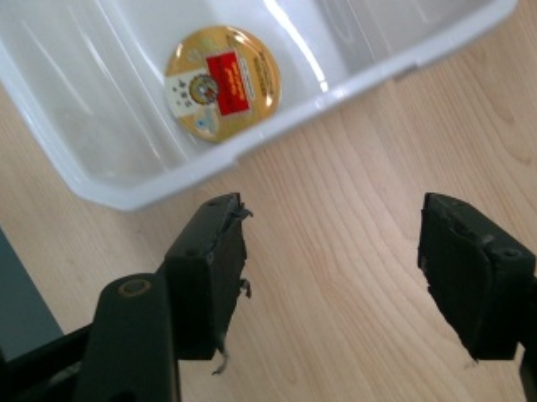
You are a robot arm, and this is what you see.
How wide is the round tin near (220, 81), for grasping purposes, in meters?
0.07 m or so.
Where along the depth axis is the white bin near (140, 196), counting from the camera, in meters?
The white bin near (140, 196) sits about 0.24 m away.
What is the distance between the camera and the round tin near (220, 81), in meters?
It's roughly 0.22 m from the lens.
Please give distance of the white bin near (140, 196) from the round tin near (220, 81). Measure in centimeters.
9 cm
